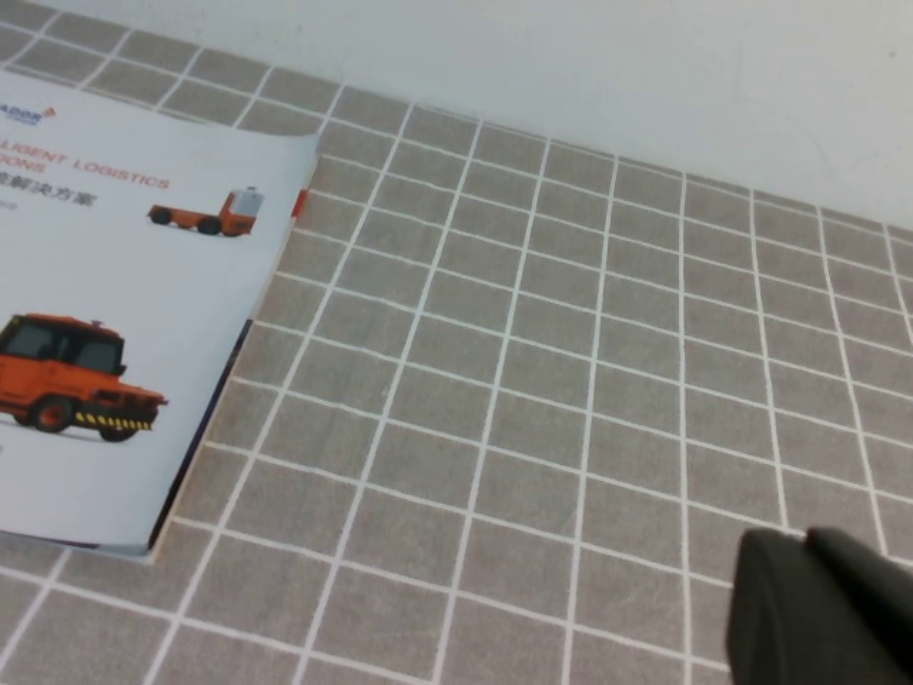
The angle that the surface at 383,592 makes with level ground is 0°.
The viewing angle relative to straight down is 46°.
